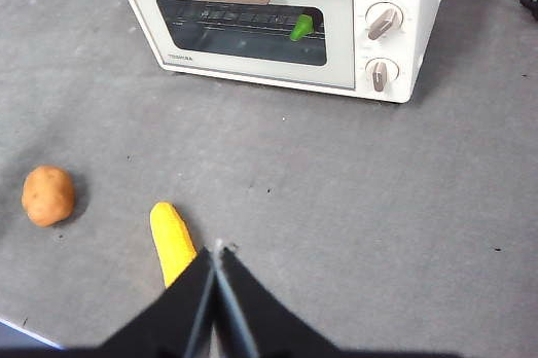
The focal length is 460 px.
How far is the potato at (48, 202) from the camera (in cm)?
62.4
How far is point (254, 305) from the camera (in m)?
0.10
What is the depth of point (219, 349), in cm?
11.3
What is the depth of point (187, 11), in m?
0.61
